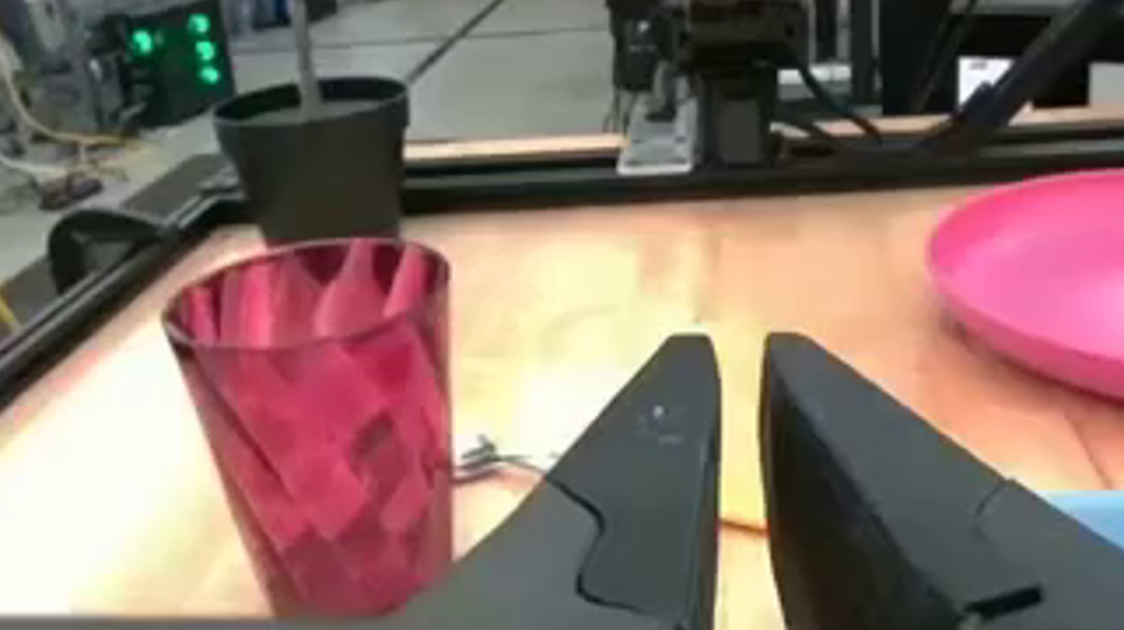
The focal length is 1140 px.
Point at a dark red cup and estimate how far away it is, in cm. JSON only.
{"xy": [355, 495], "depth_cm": 34.0}
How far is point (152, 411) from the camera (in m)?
0.54
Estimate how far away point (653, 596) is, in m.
0.06
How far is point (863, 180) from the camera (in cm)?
75.7
